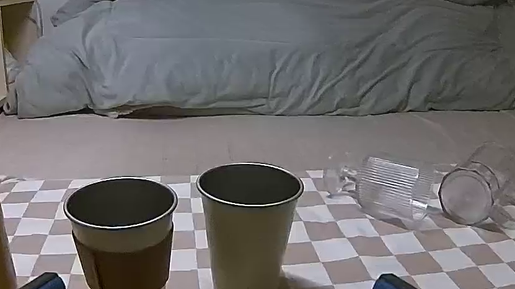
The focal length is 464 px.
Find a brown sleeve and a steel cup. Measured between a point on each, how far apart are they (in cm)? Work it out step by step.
Brown sleeve: at (127, 275), depth ≈ 32.1 cm
Steel cup: at (250, 232), depth ≈ 34.2 cm
Gap across the image ≈ 9.3 cm
Depth gap = 34.2 - 32.1 = 2.1 cm
Total distance = √(gap across the image² + depth gap²) = √(9.3² + 2.1²) = 9.5 cm
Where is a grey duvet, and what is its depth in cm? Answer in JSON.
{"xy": [301, 46], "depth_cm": 120.0}
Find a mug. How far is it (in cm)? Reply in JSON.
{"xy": [475, 192], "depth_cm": 47.7}
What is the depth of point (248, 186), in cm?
39.9
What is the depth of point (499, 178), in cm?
49.1
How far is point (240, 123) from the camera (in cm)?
112.4
